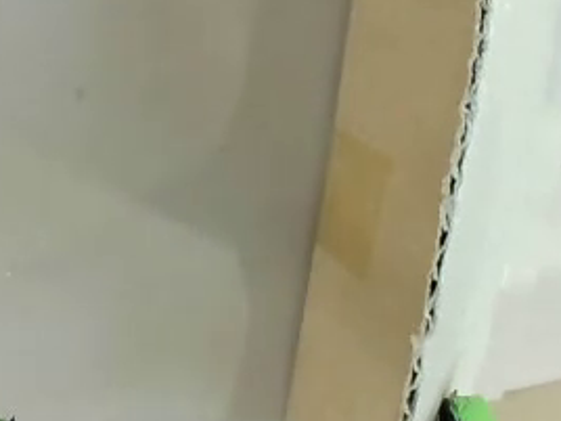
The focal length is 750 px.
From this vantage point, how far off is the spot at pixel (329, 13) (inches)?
11.0 inches.

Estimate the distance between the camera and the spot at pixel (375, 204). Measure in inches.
10.5 inches.

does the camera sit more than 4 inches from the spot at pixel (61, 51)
Yes.

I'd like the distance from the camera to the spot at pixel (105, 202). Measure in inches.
10.5 inches.

